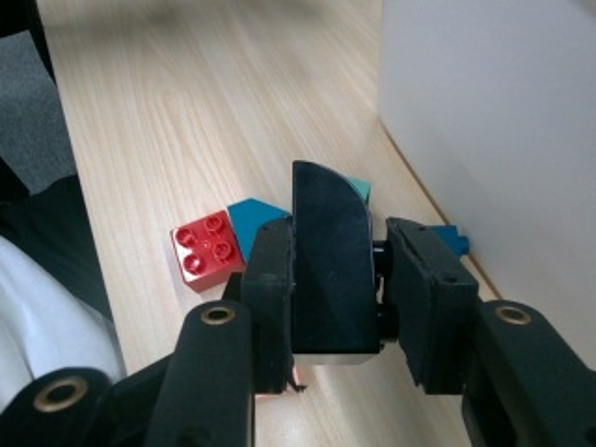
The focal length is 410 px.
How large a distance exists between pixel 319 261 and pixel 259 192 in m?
0.147

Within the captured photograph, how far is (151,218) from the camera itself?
0.240 metres

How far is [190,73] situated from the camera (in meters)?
0.287

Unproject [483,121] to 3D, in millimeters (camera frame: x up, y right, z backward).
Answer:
(36, 65, -141)

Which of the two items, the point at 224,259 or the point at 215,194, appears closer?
the point at 224,259

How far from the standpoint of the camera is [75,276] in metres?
0.292

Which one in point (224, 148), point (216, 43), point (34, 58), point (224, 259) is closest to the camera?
point (224, 259)

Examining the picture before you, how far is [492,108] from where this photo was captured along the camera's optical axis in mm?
132

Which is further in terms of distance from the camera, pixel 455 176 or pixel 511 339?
pixel 455 176

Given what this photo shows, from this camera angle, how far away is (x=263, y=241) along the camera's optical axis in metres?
0.093

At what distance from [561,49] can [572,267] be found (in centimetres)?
7.2

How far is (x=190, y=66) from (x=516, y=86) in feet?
0.773

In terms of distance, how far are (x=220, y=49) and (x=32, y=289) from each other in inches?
8.13

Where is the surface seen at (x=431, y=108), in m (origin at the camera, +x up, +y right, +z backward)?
(0.049, 0.057, -0.173)

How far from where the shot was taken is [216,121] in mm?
266

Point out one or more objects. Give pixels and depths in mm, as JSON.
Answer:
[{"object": "black block", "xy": [332, 270], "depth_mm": 97}, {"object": "white bin", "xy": [561, 168], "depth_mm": 114}]

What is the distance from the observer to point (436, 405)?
0.598 ft

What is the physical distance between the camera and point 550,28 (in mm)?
96
